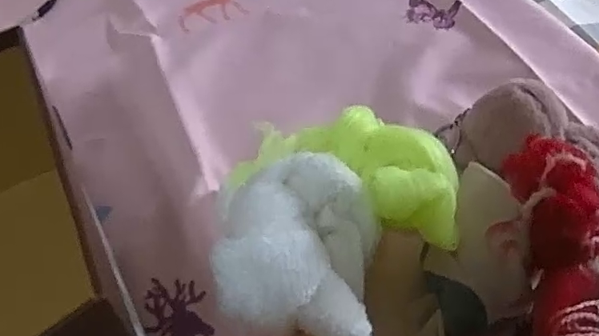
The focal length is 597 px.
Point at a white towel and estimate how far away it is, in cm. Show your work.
Pixel: (291, 250)
Edge pixels: (210, 268), (366, 270)
Apparent size = sqrt((366 - 210)**2 + (270 - 268)**2) = 156 px
Real size ~ 6.9 cm
Distance = focal length * real size / apparent size = 597 * 6.9 / 156 = 26.4 cm
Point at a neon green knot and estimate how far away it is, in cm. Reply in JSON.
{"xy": [387, 169], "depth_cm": 26.8}
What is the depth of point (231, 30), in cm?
44.8
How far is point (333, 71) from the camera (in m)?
0.409
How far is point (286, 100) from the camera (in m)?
0.392
